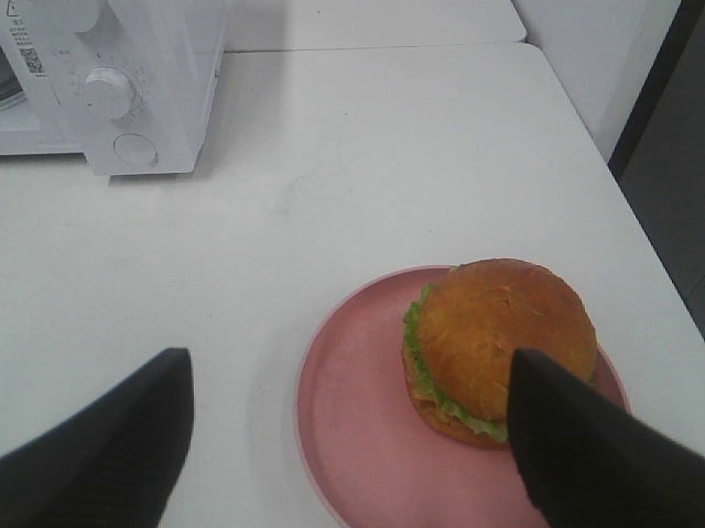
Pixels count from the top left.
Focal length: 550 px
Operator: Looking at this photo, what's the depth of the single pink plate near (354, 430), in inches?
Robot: Its depth is about 14.1 in.
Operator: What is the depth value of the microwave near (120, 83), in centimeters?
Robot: It's 43.3 cm away.
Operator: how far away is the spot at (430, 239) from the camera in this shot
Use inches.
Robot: Approximately 18.9 in.
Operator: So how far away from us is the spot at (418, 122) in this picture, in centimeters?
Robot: It's about 59.4 cm away.
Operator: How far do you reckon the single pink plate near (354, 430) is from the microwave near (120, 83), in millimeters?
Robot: Just about 316 mm.
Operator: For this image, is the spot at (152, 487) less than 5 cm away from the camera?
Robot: No.
